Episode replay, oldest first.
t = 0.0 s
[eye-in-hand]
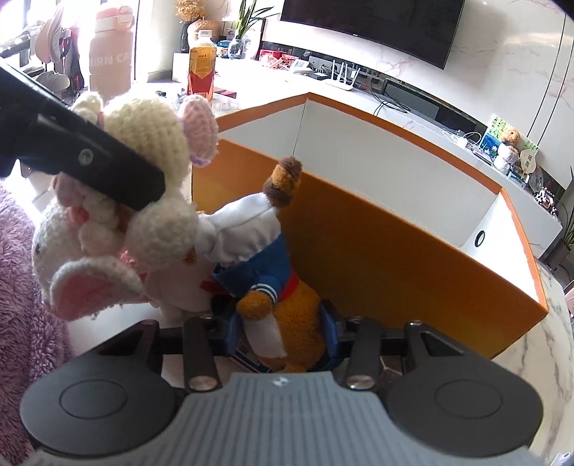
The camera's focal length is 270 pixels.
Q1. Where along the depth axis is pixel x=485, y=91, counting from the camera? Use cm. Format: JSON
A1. {"answer_cm": 108.9}

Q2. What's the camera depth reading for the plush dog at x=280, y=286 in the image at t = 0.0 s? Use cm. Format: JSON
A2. {"answer_cm": 11.6}

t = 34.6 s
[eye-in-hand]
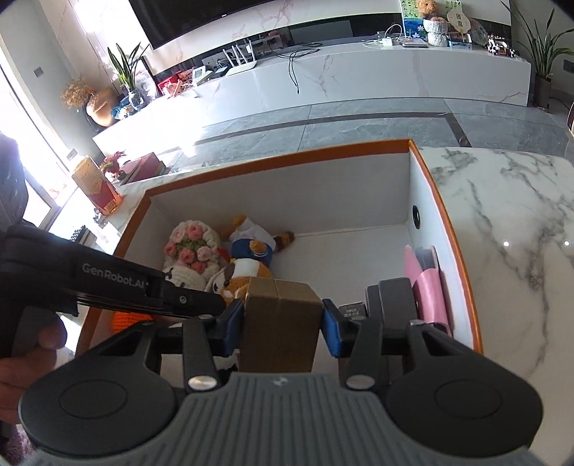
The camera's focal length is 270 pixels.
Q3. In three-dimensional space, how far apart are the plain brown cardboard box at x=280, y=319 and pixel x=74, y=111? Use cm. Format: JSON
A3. {"answer_cm": 278.8}

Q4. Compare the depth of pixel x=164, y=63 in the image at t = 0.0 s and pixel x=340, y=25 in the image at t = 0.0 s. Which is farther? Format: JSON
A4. {"answer": "pixel x=164, y=63 in the image at t = 0.0 s"}

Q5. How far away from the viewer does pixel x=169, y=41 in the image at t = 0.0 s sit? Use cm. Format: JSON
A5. {"answer_cm": 188.7}

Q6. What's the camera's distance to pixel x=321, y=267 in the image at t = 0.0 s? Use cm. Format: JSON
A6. {"answer_cm": 17.5}

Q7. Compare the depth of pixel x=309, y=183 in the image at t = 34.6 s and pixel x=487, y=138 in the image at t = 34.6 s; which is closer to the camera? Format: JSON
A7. {"answer": "pixel x=309, y=183 in the image at t = 34.6 s"}

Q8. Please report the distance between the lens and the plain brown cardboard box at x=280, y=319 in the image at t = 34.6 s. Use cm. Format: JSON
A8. {"answer_cm": 11.7}

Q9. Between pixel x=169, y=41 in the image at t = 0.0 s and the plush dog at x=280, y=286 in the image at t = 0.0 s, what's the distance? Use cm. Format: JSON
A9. {"answer_cm": 287.6}

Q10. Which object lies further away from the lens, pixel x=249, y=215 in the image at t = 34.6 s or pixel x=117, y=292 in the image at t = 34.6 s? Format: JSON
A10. {"answer": "pixel x=249, y=215 in the image at t = 34.6 s"}

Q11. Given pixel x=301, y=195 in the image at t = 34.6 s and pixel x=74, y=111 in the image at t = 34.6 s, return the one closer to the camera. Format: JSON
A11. {"answer": "pixel x=301, y=195 in the image at t = 34.6 s"}

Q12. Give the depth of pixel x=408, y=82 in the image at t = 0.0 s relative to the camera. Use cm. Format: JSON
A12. {"answer_cm": 138.2}

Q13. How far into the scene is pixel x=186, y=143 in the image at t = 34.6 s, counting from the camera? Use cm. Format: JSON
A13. {"answer_cm": 162.7}

